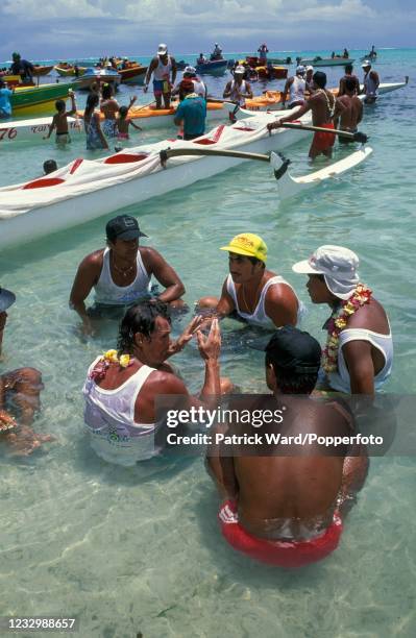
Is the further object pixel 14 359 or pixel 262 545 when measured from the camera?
pixel 14 359

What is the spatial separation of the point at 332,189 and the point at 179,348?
703 cm

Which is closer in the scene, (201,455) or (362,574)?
(362,574)

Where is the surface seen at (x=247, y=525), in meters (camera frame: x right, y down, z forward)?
(0.19, 0.97, 2.56)

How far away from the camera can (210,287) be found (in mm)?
6043

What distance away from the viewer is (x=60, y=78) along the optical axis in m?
37.4

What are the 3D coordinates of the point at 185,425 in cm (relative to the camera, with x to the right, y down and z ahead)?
(-14, 65, 332)

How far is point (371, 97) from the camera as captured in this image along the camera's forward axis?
1939cm

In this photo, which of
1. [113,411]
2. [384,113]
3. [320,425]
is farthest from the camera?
[384,113]

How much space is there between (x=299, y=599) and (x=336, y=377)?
1.45 m

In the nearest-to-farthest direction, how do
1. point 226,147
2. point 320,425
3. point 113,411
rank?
1. point 320,425
2. point 113,411
3. point 226,147

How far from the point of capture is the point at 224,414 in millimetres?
3074

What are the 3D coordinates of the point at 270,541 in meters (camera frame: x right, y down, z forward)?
(0.29, 1.03, 2.53)

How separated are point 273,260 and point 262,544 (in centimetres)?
459

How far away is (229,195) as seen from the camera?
945 cm

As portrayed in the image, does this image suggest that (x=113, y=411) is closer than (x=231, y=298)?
Yes

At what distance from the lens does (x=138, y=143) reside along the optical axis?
1443 centimetres

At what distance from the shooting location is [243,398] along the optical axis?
2592mm

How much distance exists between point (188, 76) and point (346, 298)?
1253 centimetres

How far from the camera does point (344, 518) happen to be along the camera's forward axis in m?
2.95

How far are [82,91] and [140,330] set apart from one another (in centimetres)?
2848

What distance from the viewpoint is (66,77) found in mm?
36438

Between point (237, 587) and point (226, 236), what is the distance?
5519mm
